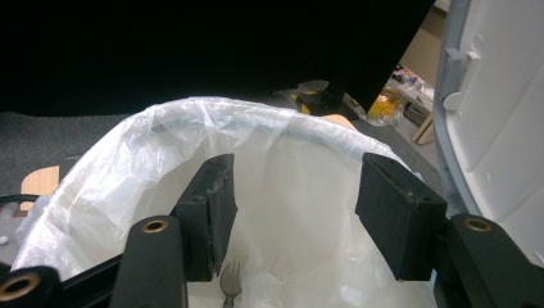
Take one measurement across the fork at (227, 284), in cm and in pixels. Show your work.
Physical size ≈ 2.2 cm
Edge pixels: (220, 285), (240, 283)
Size in the image = √((240 − 220)² + (285 − 283)²) = 20 px
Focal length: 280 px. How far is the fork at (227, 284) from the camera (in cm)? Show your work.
Distance from the camera = focal length × physical size / size in the image = 280 × 2.2 / 20 = 30.8 cm
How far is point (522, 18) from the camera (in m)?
0.12
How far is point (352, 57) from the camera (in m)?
1.37
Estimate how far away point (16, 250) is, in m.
0.20
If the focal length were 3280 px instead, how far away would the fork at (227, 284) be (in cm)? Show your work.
Distance from the camera = focal length × physical size / size in the image = 3280 × 2.2 / 20 = 360.8 cm
